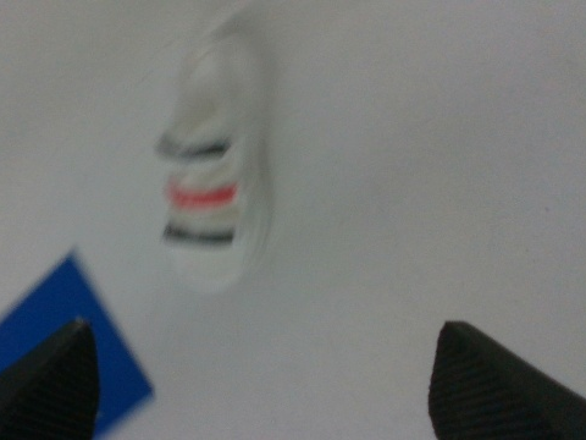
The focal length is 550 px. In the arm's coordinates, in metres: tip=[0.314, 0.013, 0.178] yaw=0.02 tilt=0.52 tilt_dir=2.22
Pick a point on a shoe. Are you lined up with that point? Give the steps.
Shoe: at (213, 177)
Where the gripper would land: (353, 307)
Offset right in the image ≈ -0.062 m
Offset up in the image ≈ 0.064 m
Image right, in the arm's axes = (cos(yaw), sin(yaw)) = (cos(0.02), sin(0.02)) = (1.000, 0.020)
Image up, in the arm's axes = (-sin(yaw), cos(yaw)) = (-0.020, 1.000)
Move = offset right * image right + offset up * image up = -0.062 * (1.000, 0.020) + 0.064 * (-0.020, 1.000) = (-0.063, 0.063) m
Target = tip + move = (0.314, 0.013) + (-0.063, 0.063) = (0.251, 0.076) m
Distance to move = sqrt((-0.063)^2 + 0.063^2) = 0.089 m
Lined up (within 0.02 m)? 0.089 >= 0.02, so no
